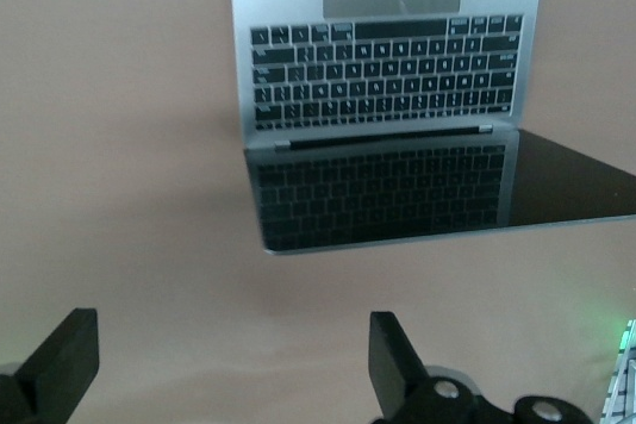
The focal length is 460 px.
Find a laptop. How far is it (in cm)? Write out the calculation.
Pixel: (384, 27)
Opposite edges: (239, 85), (527, 79)
Apparent size = √((527 − 239)² + (85 − 79)²) = 288 px
Real size ≈ 30.3 cm
Depth = focal length × real size ÷ apparent size = 460 × 30.3 ÷ 288 = 48.4 cm
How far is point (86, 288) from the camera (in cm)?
49.7
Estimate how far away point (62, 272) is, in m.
0.488
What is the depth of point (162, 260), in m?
0.498
